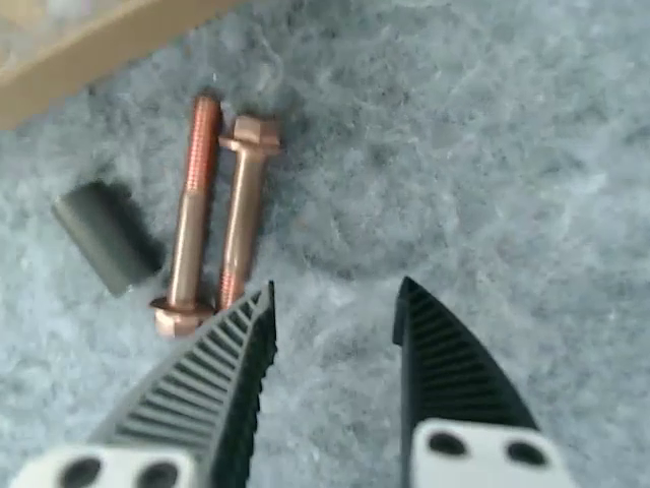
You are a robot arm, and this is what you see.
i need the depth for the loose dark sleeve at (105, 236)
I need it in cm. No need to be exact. It's 15 cm away.
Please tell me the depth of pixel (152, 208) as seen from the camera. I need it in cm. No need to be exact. Depth: 15 cm.
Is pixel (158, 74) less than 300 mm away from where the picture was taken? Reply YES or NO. YES
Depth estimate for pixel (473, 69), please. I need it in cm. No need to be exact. 13 cm from the camera.
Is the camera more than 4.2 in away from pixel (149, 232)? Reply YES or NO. YES
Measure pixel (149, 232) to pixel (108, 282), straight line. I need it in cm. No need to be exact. About 2 cm apart.
